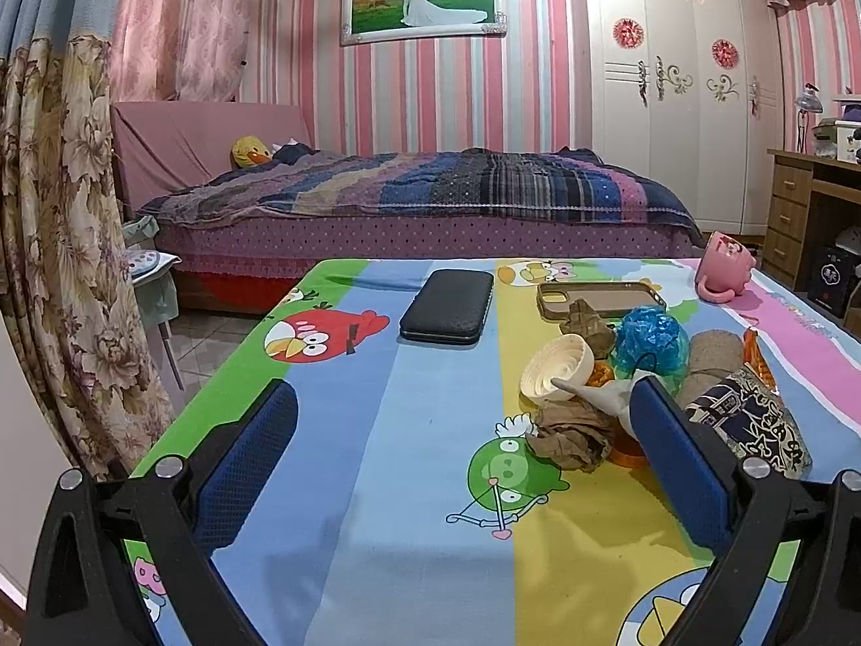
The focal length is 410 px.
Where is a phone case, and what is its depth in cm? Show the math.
Pixel: (448, 311)
Edge pixels: (412, 303), (488, 309)
Size in pixels = √((488 − 412)² + (309 − 303)²) = 76 px
Physical size ≈ 8.2 cm
Distance from the camera = focal length × physical size / size in pixels = 410 × 8.2 / 76 = 44.2 cm
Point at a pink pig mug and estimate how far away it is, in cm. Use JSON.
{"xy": [725, 270], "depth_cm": 44.8}
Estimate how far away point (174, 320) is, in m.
1.484
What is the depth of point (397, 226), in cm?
126.6
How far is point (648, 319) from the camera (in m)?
0.326
